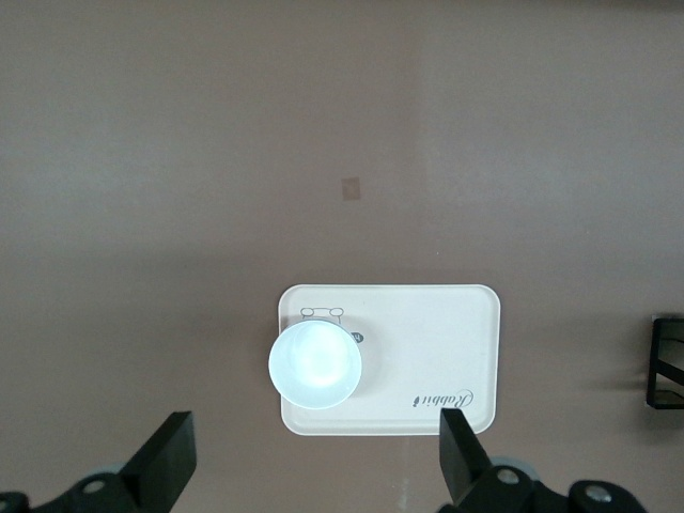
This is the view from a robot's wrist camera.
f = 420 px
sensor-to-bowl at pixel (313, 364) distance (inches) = 23
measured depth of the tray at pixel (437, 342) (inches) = 23
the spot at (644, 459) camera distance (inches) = 24
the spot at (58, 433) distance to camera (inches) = 24
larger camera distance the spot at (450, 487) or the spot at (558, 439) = spot at (558, 439)
